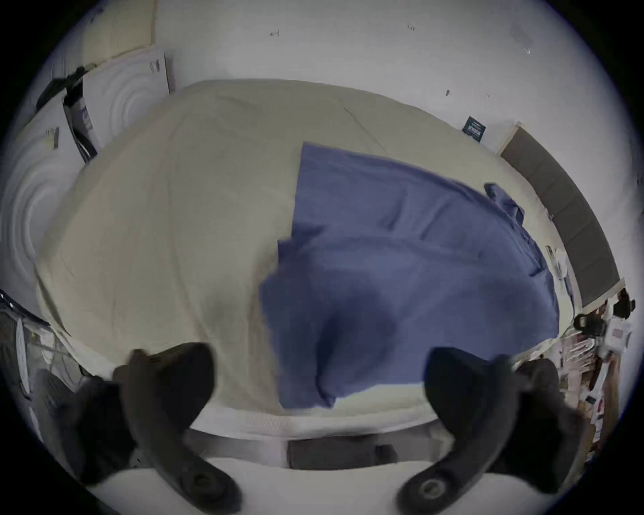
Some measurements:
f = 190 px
How much distance separates the camera from the point at x=433, y=220, in inches?
9.0 inches
Could you check if the point at x=233, y=313 is closer to the camera than 3.4 inches?
no
Where along the depth axis is the point at x=176, y=128, counting from the camera, in inches?
11.5 inches
